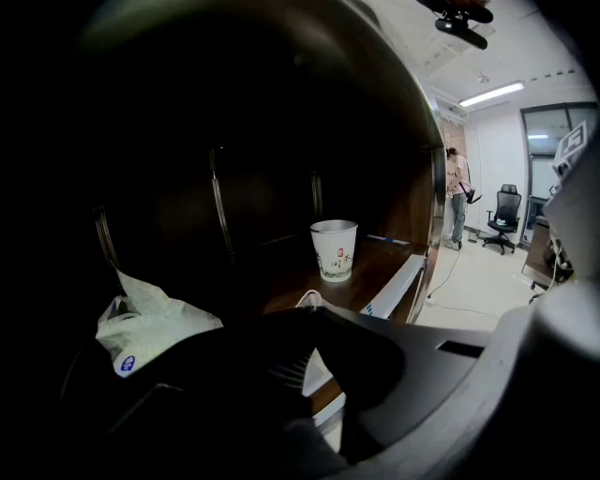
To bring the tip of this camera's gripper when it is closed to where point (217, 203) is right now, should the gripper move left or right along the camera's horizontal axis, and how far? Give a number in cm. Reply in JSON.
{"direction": "left", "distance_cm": 24.7}

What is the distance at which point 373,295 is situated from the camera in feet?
0.56

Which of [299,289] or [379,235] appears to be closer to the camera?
[299,289]

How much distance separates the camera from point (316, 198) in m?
0.53

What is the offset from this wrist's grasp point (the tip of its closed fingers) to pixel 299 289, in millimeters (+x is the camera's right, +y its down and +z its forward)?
(-20, 24, 93)

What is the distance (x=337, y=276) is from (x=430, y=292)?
4.276 feet

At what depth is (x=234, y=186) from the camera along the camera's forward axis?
13.98 inches

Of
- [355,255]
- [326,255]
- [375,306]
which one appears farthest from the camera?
[355,255]

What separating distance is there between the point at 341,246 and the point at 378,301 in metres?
0.09

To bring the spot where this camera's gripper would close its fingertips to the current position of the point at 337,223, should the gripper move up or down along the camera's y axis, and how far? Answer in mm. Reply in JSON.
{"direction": "up", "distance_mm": 76}

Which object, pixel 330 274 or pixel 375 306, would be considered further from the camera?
pixel 330 274

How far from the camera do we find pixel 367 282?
0.650ft

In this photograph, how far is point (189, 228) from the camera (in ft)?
0.99

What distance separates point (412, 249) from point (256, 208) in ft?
1.40

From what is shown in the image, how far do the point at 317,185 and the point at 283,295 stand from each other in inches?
17.28

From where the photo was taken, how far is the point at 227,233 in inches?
14.38

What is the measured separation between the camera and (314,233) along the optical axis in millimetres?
190

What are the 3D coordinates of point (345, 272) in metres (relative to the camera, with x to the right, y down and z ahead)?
(0.057, 0.053, 0.204)

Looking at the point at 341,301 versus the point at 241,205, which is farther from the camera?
the point at 241,205

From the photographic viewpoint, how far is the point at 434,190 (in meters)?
0.24

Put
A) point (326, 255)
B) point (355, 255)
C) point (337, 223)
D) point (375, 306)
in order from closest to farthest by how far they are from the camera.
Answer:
point (375, 306)
point (326, 255)
point (337, 223)
point (355, 255)

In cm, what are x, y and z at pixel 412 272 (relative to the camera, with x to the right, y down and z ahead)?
(18.6, 6.2, 21.2)

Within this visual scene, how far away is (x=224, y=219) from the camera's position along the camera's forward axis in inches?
13.98

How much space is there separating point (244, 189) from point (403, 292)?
17.21 inches

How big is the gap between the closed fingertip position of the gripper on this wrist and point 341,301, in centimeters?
7.4

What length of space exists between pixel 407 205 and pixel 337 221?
8.38 inches

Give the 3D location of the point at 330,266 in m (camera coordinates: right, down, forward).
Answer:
(0.033, 0.042, 0.199)
